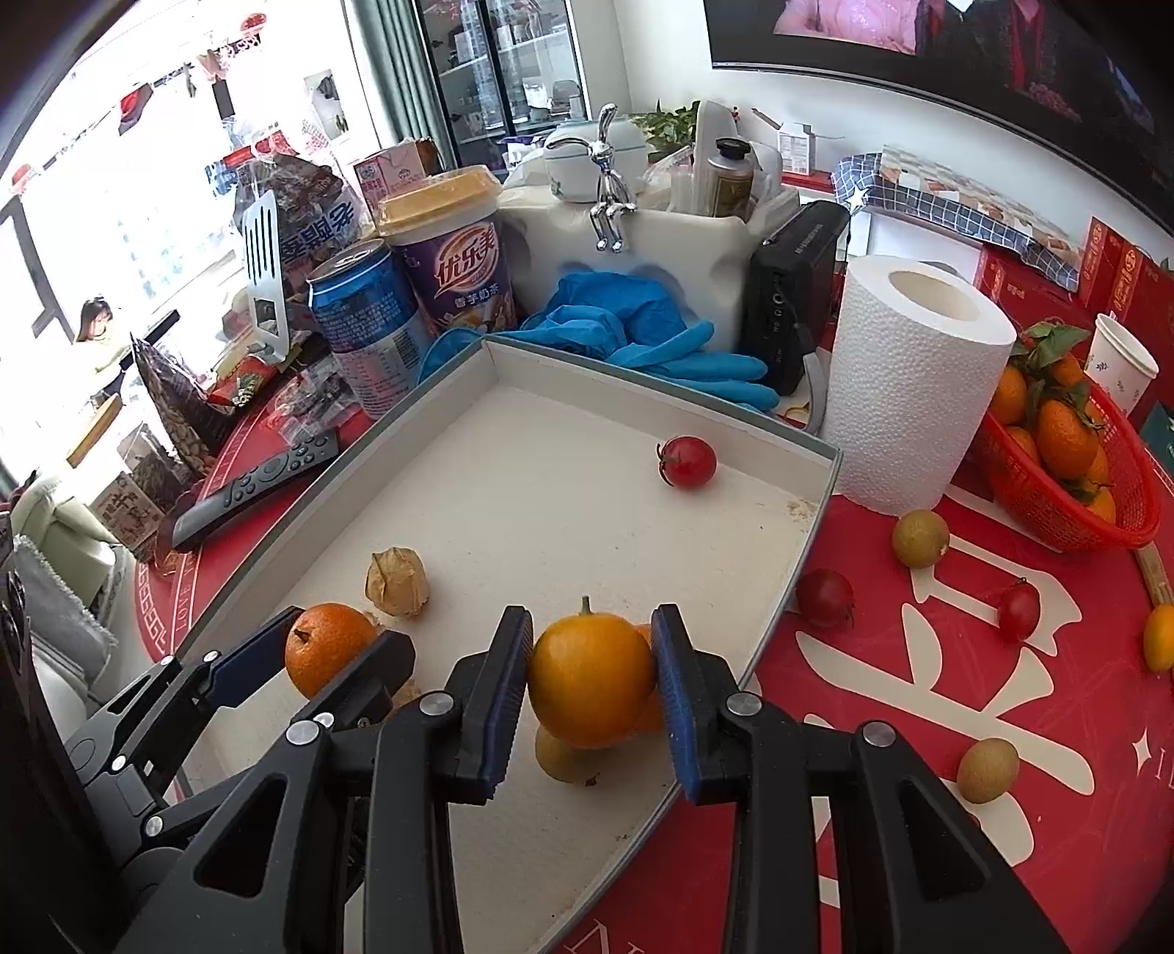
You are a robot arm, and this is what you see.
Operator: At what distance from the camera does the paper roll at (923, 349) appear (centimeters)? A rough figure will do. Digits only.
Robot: 12
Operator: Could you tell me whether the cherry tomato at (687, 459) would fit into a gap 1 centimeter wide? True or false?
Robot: False.
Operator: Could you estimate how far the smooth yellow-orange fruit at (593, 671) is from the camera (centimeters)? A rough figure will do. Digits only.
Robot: 9
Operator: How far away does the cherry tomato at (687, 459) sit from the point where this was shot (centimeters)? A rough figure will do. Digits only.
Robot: 19
